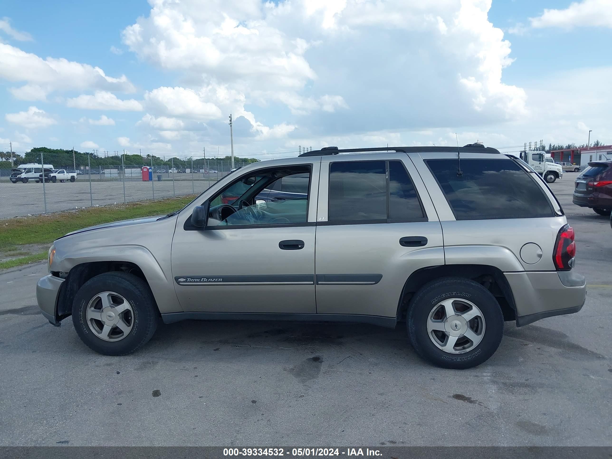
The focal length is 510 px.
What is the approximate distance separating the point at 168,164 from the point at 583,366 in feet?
111

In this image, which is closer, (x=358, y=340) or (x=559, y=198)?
(x=358, y=340)

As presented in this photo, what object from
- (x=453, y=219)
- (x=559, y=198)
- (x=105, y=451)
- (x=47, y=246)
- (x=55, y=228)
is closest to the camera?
(x=105, y=451)

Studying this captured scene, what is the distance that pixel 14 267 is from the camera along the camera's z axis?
9484 mm

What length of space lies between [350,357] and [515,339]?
171 centimetres

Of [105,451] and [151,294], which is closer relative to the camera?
[105,451]

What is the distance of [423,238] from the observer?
4.21m

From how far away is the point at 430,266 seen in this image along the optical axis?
13.8 feet

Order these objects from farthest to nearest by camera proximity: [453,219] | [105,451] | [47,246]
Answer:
[47,246] → [453,219] → [105,451]

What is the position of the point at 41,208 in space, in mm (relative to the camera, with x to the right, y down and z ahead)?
(-10635, -855, 20531)

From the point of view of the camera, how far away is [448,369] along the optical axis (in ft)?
14.1

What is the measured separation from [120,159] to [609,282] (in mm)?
31253

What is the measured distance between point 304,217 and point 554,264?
209 centimetres

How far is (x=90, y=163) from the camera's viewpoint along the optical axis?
76.9 ft

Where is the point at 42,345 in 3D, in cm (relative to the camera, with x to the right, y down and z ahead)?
(-262, 115, 506)

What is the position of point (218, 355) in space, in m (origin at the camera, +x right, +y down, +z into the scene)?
(-0.81, 1.16, 4.71)

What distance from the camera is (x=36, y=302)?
6750 millimetres

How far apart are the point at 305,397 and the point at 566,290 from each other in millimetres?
2294

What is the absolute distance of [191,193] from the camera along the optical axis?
31750mm

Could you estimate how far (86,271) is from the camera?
16.0 ft

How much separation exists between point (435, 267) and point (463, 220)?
0.46 metres

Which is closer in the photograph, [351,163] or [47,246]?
[351,163]

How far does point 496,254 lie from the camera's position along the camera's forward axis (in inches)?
163
